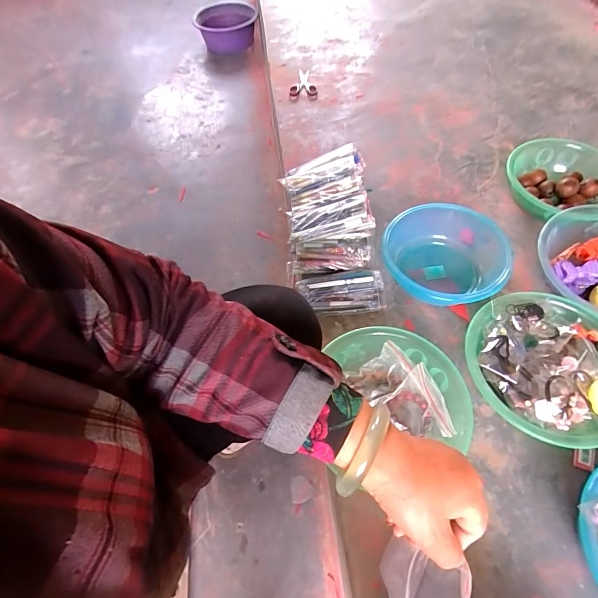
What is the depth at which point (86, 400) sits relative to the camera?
21.4cm

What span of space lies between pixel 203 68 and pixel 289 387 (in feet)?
6.04

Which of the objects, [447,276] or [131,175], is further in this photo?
[131,175]

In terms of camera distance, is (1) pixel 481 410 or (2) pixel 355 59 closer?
(1) pixel 481 410

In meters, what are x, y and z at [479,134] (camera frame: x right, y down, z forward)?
(0.463, -0.423, 0.906)

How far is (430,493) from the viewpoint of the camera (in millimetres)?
242

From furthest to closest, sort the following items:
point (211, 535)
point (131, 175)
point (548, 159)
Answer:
point (131, 175) → point (548, 159) → point (211, 535)

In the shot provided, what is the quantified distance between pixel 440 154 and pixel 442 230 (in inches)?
10.65

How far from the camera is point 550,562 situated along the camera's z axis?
46.7 cm

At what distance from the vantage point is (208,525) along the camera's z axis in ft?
2.19

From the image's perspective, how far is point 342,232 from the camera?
675 mm

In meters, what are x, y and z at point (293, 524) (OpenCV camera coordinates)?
(-0.010, 0.423, 0.662)

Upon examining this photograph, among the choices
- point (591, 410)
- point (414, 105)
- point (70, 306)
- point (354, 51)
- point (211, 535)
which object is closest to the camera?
point (70, 306)

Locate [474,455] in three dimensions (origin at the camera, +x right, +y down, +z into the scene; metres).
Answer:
(0.264, 0.235, 0.529)

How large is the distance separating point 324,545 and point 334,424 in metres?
0.52

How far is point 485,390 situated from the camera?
521mm

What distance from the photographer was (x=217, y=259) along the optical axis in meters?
1.09

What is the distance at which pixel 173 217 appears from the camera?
46.09 inches

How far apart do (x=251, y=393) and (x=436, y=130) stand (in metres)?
0.91

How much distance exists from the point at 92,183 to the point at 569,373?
1418 mm

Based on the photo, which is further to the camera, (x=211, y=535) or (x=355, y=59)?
(x=355, y=59)

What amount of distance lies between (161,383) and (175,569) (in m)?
0.18

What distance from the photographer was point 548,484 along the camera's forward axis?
0.51 meters
